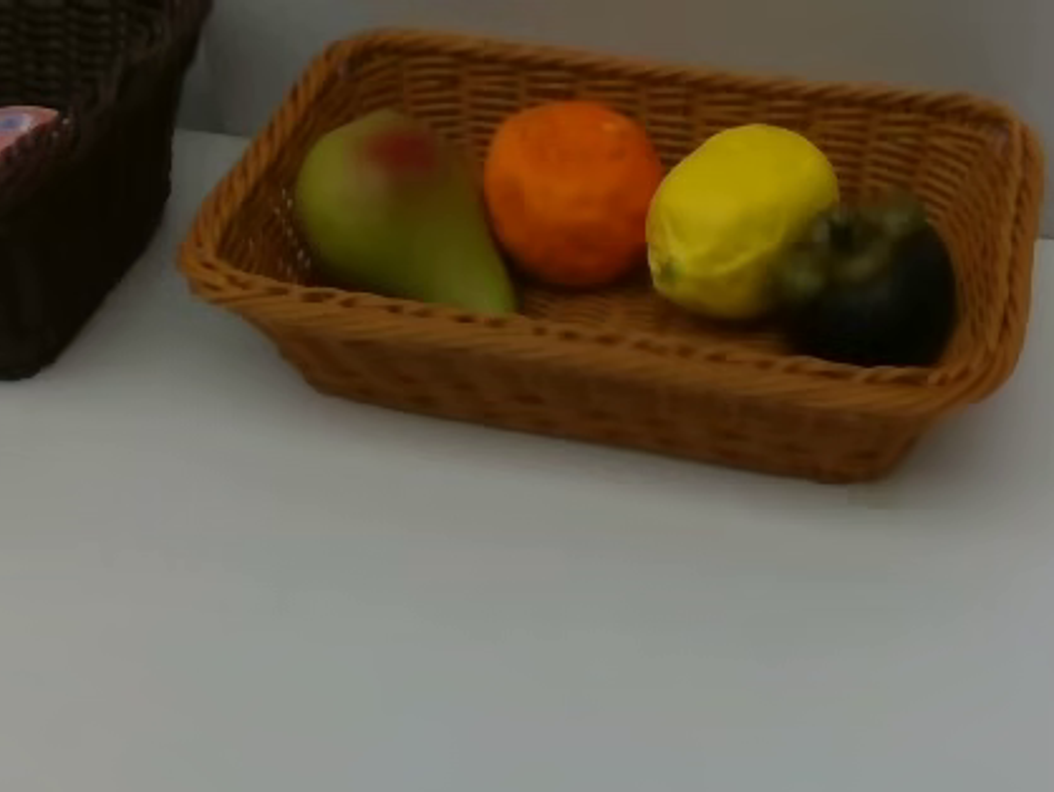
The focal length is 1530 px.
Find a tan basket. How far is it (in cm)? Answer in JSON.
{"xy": [591, 379], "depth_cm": 52.3}
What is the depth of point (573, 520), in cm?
54.1
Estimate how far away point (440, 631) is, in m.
0.51
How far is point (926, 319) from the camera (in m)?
0.54
